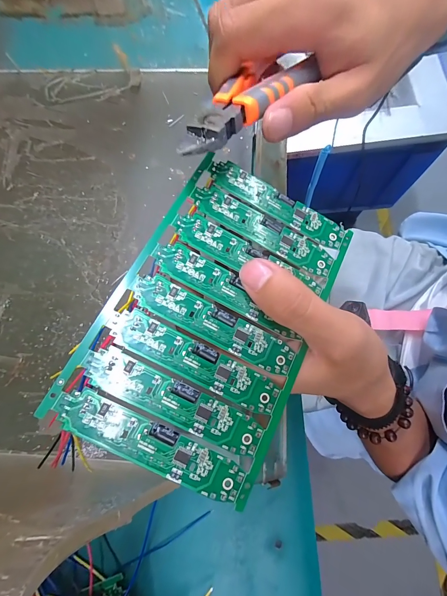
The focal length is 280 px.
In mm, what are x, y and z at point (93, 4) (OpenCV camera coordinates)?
(-115, -261, 279)

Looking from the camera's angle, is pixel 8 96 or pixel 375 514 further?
pixel 375 514

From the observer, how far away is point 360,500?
0.834m

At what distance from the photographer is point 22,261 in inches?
10.92

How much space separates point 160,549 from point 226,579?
0.054 m

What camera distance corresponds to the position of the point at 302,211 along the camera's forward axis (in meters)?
0.170

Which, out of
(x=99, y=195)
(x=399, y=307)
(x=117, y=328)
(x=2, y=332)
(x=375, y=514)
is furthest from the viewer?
(x=375, y=514)

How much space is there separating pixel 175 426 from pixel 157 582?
6.88 inches

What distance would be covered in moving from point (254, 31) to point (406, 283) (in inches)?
14.30

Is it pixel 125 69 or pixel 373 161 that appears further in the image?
pixel 373 161

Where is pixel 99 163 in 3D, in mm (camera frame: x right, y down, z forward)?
(-123, -133, 301)

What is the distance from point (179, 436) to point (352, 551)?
1240 millimetres

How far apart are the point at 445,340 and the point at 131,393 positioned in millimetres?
311

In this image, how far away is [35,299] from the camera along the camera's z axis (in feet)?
0.870

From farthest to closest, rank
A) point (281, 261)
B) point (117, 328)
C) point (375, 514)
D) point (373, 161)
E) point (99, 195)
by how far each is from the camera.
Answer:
1. point (375, 514)
2. point (373, 161)
3. point (99, 195)
4. point (281, 261)
5. point (117, 328)

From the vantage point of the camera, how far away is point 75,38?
0.997ft

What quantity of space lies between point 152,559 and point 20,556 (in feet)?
0.493

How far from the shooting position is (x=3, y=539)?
0.364 ft

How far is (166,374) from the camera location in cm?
13.2

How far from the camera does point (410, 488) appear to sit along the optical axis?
25.6cm

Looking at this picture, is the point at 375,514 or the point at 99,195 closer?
the point at 99,195

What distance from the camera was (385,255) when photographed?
41.3 cm

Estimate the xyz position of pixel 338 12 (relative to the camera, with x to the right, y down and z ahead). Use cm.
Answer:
(5.7, -14.0, 14.6)
